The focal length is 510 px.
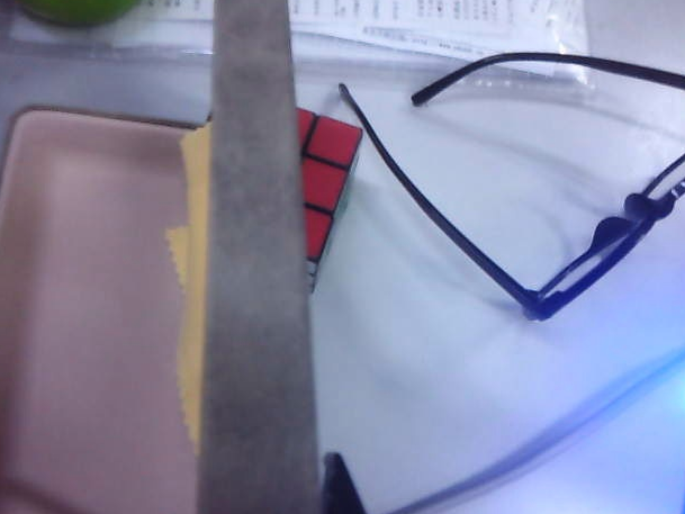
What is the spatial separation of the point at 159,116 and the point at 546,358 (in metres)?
0.216

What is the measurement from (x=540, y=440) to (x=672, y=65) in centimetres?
21.7

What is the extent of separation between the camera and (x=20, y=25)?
25.5 cm

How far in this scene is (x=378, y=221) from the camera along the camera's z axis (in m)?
0.246

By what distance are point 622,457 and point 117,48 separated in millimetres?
306

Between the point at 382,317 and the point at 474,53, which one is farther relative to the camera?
the point at 474,53

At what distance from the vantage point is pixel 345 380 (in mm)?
226

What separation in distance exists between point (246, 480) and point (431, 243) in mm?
193

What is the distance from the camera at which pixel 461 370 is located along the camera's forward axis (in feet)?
0.757

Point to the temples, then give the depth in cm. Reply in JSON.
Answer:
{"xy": [426, 205], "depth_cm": 24.9}

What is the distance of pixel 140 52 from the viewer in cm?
25.7

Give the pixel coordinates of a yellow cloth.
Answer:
(194,312)

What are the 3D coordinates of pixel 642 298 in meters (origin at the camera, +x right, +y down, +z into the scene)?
(0.145, 0.020, 0.246)

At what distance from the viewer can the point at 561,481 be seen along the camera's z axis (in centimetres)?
22.1

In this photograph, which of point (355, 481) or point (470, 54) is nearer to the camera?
point (355, 481)

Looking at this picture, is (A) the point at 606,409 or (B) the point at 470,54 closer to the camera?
(A) the point at 606,409

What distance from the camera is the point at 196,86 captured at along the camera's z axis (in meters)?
0.256

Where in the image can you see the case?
(261, 268)

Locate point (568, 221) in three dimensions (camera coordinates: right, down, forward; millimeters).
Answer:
(112, -18, 254)

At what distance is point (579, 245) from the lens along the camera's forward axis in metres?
0.251
